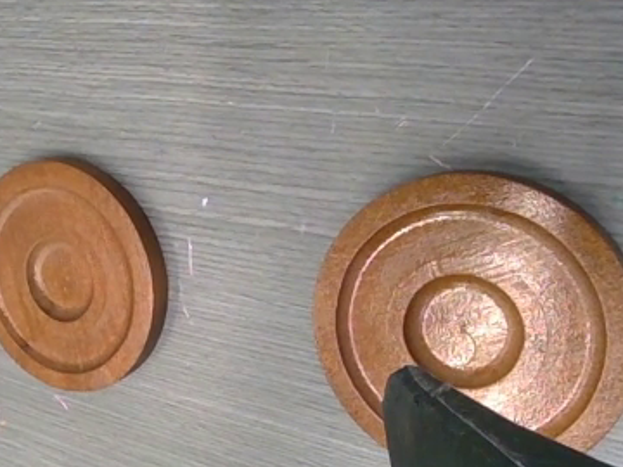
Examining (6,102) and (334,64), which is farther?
(6,102)

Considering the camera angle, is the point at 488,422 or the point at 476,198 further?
the point at 476,198

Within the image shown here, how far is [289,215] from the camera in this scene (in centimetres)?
29.5

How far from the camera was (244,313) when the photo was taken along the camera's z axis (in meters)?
0.310

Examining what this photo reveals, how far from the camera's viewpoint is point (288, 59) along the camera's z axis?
28.4cm

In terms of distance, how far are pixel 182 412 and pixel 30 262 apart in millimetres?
102

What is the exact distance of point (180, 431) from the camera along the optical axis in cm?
33.4

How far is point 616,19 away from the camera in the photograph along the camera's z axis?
24.3 cm

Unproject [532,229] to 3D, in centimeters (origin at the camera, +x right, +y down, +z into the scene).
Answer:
(6.9, -0.1, 25.1)

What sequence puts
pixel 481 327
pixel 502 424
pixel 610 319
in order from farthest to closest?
1. pixel 481 327
2. pixel 610 319
3. pixel 502 424

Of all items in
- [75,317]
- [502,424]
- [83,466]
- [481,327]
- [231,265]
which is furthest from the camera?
[83,466]

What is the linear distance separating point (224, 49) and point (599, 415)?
0.186 meters

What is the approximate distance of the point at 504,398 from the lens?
0.866 feet

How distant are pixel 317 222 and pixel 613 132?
4.07 inches

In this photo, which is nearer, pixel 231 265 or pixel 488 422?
pixel 488 422

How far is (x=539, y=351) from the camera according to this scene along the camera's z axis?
258mm

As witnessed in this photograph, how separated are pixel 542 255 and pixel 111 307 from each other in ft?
0.590

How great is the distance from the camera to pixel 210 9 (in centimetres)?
29.2

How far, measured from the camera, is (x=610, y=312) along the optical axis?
245 mm

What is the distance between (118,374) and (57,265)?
59 mm

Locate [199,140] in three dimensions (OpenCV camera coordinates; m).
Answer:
(-0.046, -0.037, 0.304)

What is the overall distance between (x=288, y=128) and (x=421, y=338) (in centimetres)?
9.2

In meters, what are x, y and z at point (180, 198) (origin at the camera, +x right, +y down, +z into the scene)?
(-0.055, -0.015, 0.312)
